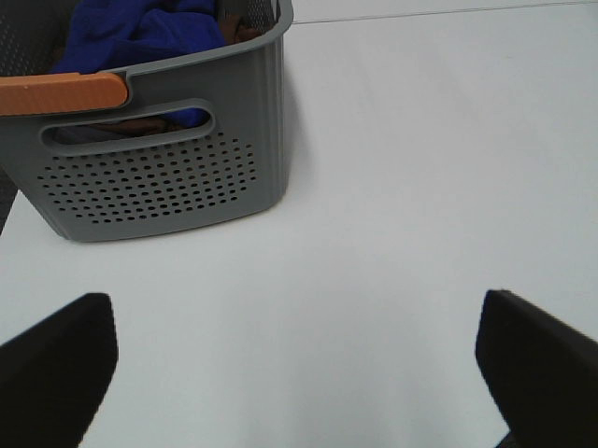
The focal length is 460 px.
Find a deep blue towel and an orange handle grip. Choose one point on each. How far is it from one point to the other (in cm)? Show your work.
Deep blue towel: at (140, 34), depth ≈ 52.4 cm
Orange handle grip: at (61, 93), depth ≈ 29.2 cm
Offset in the image plane ≈ 12.5 cm
Depth offset = 52.4 - 29.2 = 23.2 cm
Total distance = √(offset in the image plane² + depth offset²) = √(12.5² + 23.2²) = 26.4 cm
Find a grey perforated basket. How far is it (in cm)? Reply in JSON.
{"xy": [159, 178], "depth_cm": 38.0}
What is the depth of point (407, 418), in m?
0.336
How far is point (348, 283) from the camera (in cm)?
40.9
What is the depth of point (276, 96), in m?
0.358
